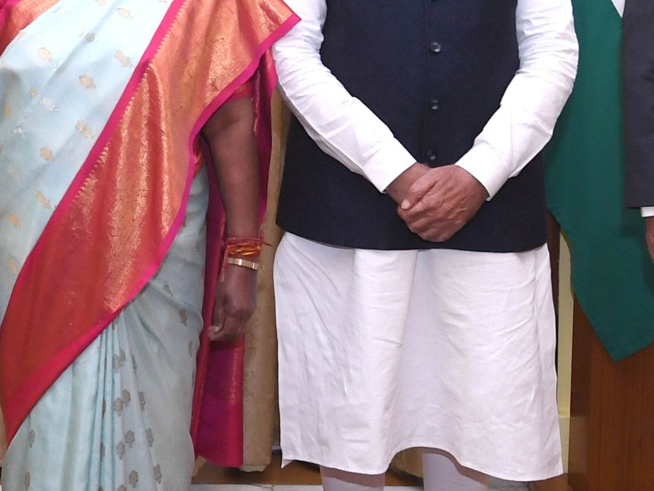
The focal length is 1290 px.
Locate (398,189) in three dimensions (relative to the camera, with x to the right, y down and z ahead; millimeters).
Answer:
(115, -93, 2164)

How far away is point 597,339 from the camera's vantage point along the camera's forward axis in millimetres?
3069

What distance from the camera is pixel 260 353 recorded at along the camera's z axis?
334 cm

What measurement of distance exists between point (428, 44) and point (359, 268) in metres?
0.40

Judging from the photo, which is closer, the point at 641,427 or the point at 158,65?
the point at 158,65

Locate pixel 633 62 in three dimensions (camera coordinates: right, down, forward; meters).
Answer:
(0.53, -0.32, 2.30)

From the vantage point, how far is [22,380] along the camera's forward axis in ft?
6.59

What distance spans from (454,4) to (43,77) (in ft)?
2.37

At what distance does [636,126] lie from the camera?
2.30m

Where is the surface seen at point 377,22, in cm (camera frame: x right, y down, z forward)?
(8, -38, 221)

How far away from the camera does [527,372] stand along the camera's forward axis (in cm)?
230

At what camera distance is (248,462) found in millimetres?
3347

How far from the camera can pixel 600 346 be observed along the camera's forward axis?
10.1 ft

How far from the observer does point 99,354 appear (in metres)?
1.98

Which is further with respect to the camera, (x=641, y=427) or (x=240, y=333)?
(x=641, y=427)

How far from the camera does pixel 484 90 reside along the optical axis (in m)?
2.26

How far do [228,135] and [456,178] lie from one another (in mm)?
390

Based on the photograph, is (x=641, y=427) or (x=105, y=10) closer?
(x=105, y=10)

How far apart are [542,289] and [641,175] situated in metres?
0.26

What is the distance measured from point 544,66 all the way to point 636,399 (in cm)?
112

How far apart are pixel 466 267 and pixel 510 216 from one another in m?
0.12
